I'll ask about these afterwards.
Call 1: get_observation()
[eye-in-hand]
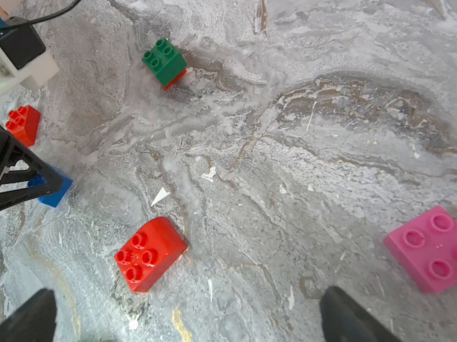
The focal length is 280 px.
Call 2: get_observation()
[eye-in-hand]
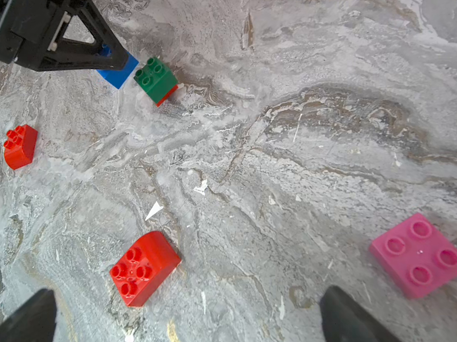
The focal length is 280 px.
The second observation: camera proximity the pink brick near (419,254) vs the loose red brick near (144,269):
the pink brick
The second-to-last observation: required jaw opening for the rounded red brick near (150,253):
0.04 meters
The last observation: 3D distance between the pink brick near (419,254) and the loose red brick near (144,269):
0.18 meters
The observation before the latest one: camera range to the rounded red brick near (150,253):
0.21 meters
